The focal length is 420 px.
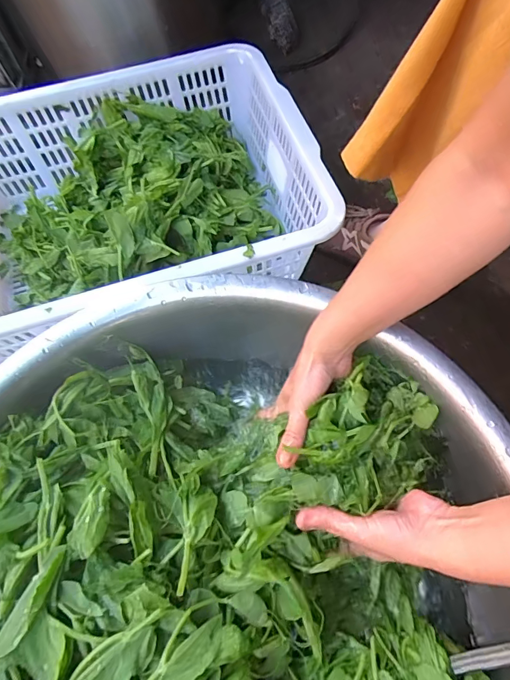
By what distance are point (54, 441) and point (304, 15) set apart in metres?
0.978

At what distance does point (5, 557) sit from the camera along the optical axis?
0.346 metres

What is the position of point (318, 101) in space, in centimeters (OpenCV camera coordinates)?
(13.3, -50.1, 84.0)

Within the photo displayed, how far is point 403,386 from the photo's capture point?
417 mm

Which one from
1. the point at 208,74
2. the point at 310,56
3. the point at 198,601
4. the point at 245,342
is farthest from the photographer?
the point at 310,56

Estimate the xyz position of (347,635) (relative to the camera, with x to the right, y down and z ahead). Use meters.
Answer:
(0.084, 0.264, 0.399)

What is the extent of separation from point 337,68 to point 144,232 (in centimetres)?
66.0

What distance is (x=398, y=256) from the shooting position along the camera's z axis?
0.317 metres

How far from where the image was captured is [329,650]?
0.394 meters

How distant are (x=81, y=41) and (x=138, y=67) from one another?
310mm

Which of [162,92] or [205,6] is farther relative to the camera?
[205,6]

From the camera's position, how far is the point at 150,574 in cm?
35.8

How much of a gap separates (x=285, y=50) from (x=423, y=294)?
0.784m

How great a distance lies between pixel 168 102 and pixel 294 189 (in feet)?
0.883

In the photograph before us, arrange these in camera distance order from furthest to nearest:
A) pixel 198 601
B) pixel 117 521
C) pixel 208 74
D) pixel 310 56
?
pixel 310 56, pixel 208 74, pixel 117 521, pixel 198 601

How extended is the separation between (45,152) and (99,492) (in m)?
0.566

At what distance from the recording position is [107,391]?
44.2 cm

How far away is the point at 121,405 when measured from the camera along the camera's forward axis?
446mm

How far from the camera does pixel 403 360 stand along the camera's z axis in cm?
40.5

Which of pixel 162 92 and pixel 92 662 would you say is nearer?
pixel 92 662

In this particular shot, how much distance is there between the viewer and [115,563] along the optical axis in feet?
1.189

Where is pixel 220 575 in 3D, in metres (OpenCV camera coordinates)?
(-0.028, 0.194, 0.370)
